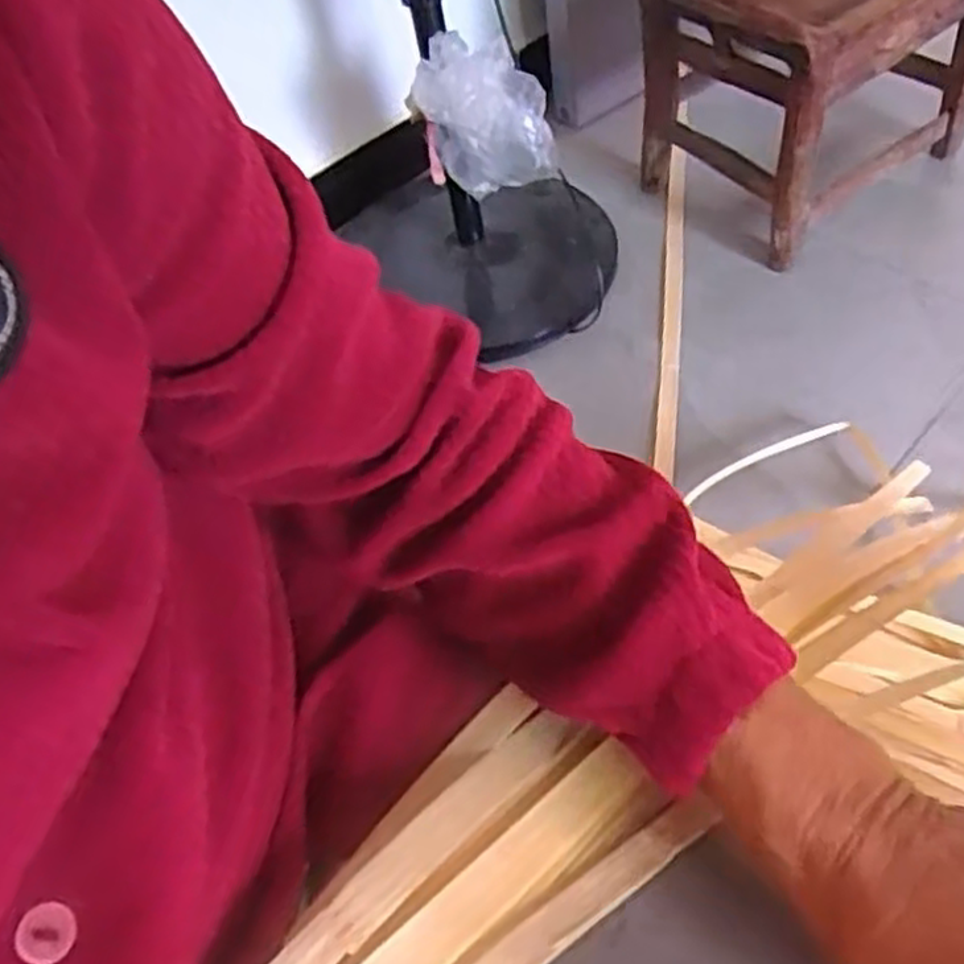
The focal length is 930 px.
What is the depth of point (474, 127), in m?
0.999
